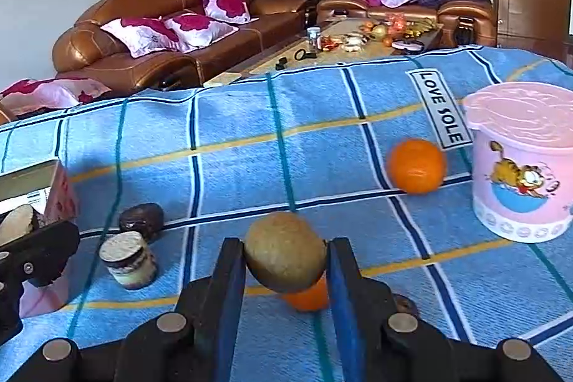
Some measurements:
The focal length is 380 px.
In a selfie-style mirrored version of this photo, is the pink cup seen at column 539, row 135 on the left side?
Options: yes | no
yes

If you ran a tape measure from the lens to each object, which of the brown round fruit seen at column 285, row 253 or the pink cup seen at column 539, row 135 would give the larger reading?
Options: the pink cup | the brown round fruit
the pink cup

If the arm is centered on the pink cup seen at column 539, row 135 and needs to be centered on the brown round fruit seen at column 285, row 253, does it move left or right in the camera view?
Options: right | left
left

